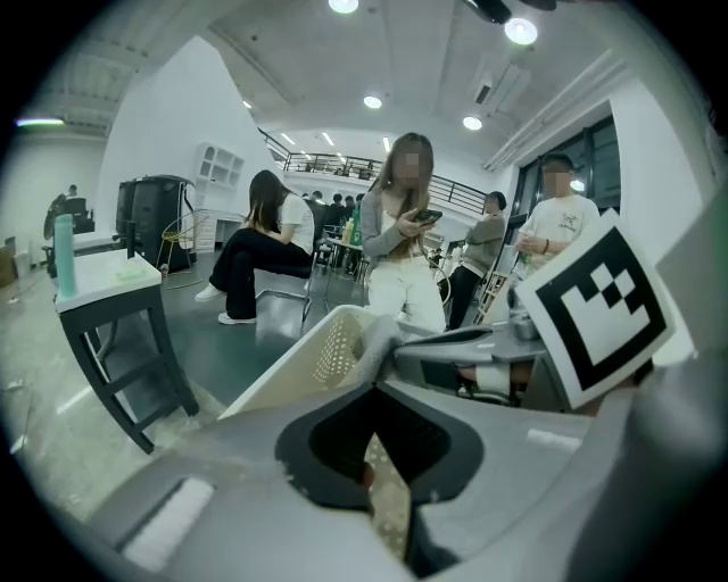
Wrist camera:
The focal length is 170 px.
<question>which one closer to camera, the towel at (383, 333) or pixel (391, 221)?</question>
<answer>The towel at (383, 333).</answer>
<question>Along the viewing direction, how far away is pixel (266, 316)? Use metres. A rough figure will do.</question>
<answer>1.21 metres.</answer>
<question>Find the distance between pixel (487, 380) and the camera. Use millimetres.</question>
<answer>86 millimetres.</answer>
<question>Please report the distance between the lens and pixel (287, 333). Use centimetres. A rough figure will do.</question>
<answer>112 centimetres.</answer>
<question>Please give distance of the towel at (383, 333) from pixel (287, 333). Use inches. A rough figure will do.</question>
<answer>45 inches.</answer>
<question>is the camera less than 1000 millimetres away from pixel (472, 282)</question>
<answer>No.</answer>
